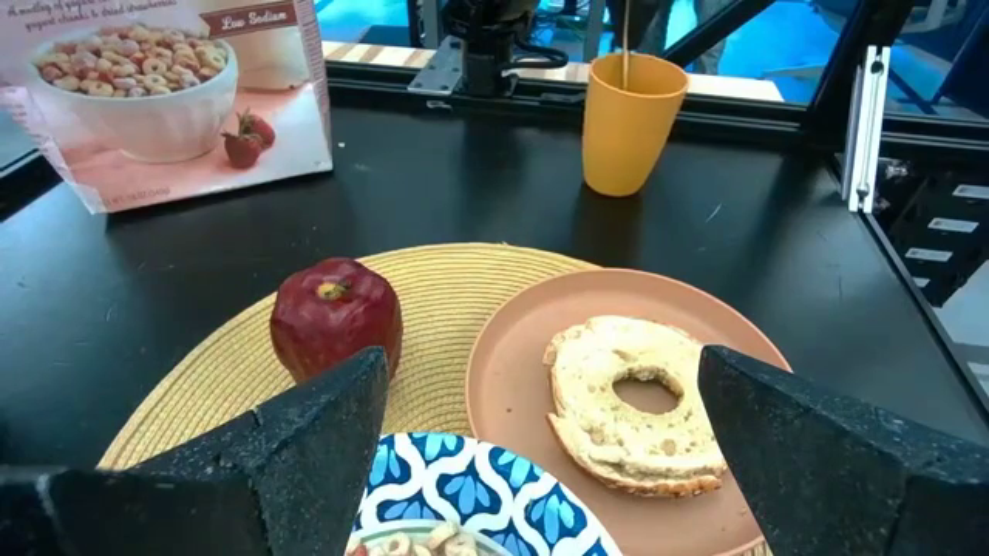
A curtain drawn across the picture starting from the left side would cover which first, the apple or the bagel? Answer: the apple
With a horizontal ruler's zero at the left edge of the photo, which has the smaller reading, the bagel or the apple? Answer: the apple
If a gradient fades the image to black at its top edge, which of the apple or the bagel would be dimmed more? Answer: the apple
